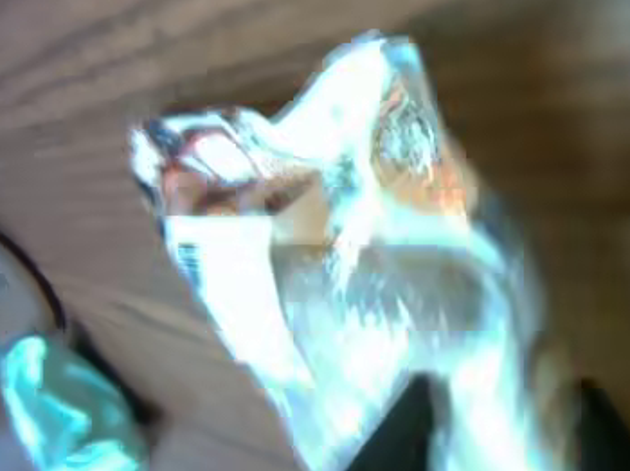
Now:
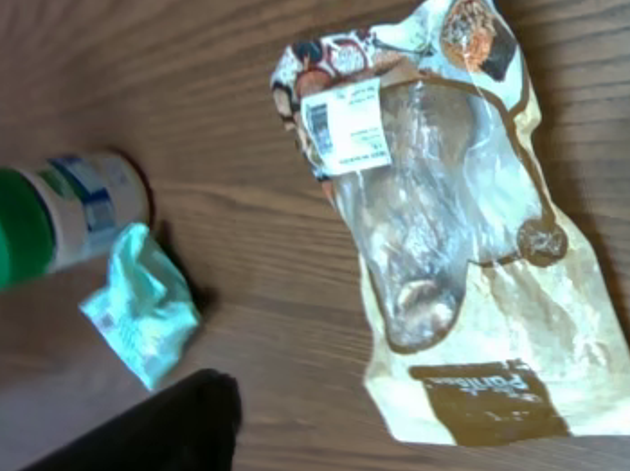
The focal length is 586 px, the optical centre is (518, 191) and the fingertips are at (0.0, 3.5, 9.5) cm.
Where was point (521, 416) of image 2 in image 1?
out of view
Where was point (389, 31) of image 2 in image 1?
[273, 129]
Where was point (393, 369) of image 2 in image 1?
out of view
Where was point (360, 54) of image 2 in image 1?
[243, 154]
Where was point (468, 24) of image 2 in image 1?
[421, 124]
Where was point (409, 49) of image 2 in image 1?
[320, 164]
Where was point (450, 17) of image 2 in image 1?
[385, 114]
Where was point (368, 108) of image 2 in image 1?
[259, 279]
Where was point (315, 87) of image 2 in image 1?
[184, 201]
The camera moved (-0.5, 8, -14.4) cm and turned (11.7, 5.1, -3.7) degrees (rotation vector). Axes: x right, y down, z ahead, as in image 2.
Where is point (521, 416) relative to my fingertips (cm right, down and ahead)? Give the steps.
Match in image 1: out of view, so can't triangulate
Depth ~ 29.0 cm
Right of the camera = (x - centre x) * depth / focal length = (521 - 518) * 29.0 / 586 = 0.1 cm
Down from the camera = (y - centre y) * depth / focal length = (416 - 191) * 29.0 / 586 = 11.1 cm
Offset = (right, down, depth) - fingertips = (0.1, 11.1, 29.0) - (0.0, 3.5, 9.5) = (0.1, 7.6, 19.5) cm
If I closed now, would that point be between the fingertips? no
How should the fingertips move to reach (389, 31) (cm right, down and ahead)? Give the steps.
Match in image 1: (273, 129)
Lens distortion: small
With the camera's turn undone = (273, 129) rotated by (-11.7, -5.1, 3.7) degrees = (211, 231)
Disparity in y = 231 - 31 = 200 px
Pixels from centre = 231 - 191 = 40 px
Depth = (focal length * move down - pixels from centre * move ahead) / disparity = (586 * 8 - 40 * (-14.4)) / 200 = (4688 - (-576)) / 200 = 5264 / 200 = 26.3 cm
Right of the camera = (x - centre x) * depth / focal length = (389 - 518) * 26.3 / 586 = -5.8 cm
Down from the camera = (y - centre y) * depth / focal length = (31 - 191) * 26.3 / 586 = -7.2 cm
Offset = (right, down, depth) - fingertips = (-5.8, -7.2, 26.3) - (0.0, 3.5, 9.5) = (-5.8, -10.7, 16.8) cm
If I closed now, would that point be between the fingertips? no
